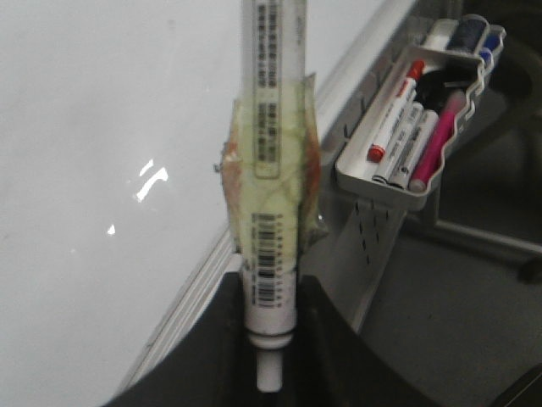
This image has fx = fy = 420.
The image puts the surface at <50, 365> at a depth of 14.9 cm.
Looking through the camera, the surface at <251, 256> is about 10.1 cm away.
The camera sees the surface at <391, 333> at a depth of 87.4 cm.
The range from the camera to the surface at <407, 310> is 89.4 cm.
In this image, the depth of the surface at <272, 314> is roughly 10.2 cm.
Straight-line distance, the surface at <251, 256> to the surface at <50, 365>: 10.0 cm.
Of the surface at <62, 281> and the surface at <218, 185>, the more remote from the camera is the surface at <218, 185>.
